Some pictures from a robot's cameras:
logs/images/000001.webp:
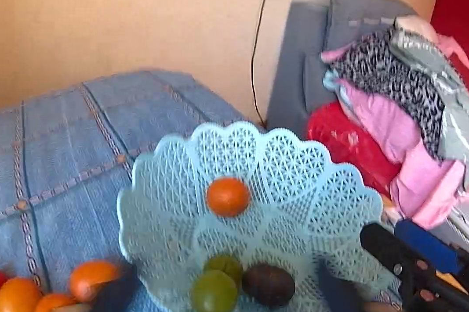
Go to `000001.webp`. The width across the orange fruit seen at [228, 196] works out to 38 millimetres.
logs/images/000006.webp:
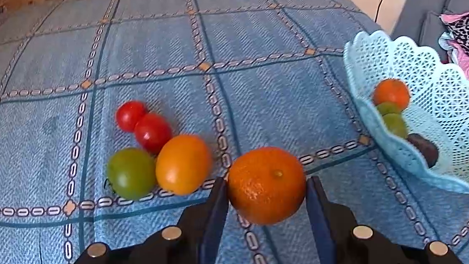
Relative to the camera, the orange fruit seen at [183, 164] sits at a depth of 155 millimetres.
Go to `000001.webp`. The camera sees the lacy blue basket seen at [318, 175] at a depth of 271 millimetres.
